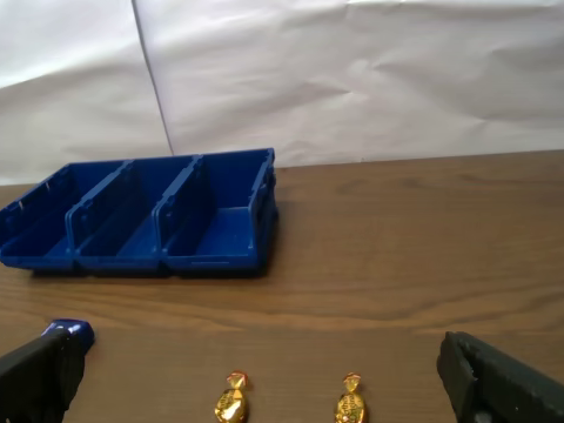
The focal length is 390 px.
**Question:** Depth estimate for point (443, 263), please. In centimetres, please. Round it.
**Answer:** About 38 cm.

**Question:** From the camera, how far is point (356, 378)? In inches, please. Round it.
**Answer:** About 11 in.

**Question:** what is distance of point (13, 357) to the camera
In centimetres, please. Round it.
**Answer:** About 7 cm.

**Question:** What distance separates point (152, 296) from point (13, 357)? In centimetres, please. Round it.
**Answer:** About 33 cm.

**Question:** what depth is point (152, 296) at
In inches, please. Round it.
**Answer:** About 15 in.

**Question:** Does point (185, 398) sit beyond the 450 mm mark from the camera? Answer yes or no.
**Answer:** No.

